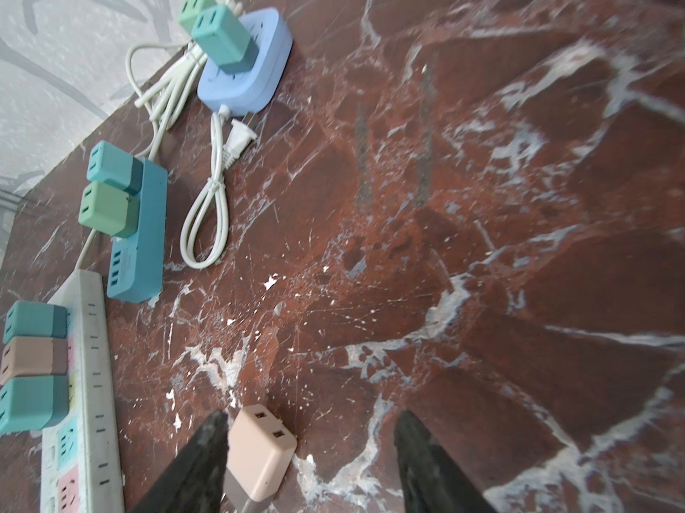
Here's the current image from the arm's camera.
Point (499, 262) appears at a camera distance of 18 cm.
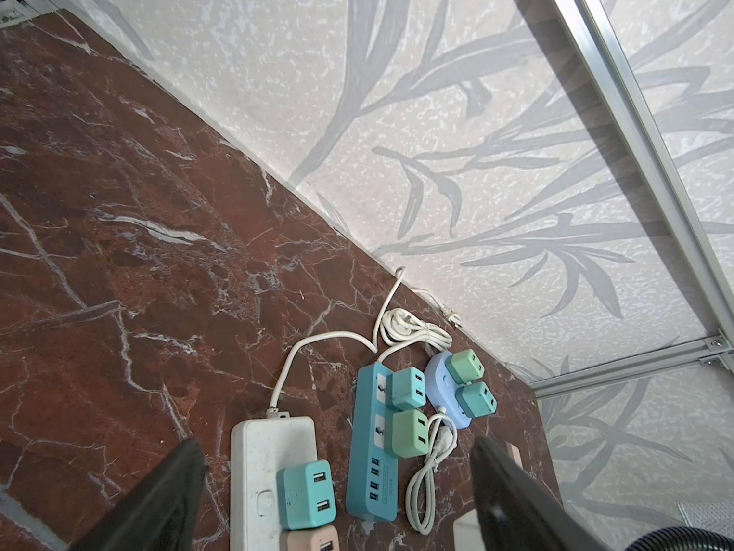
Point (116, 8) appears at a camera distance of 38 cm.
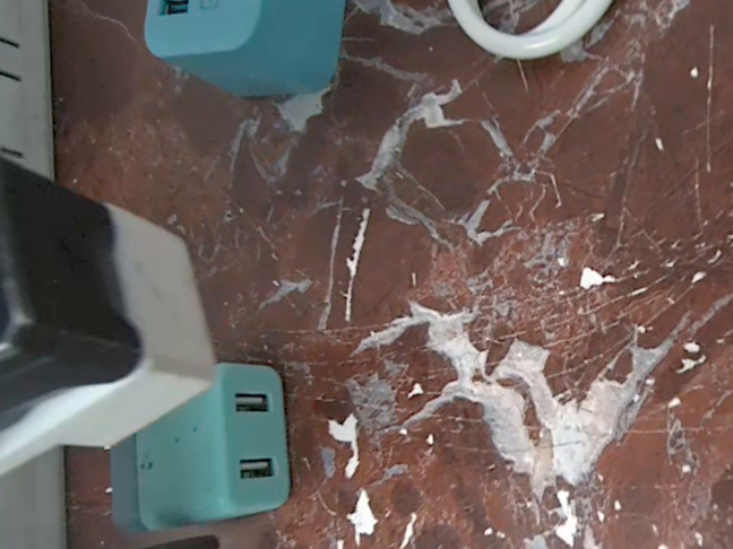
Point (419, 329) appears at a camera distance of 23 cm.
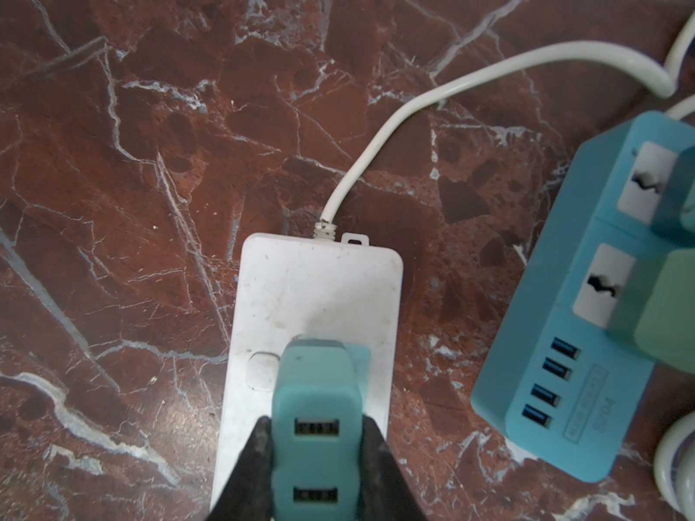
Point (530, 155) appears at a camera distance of 18 cm.
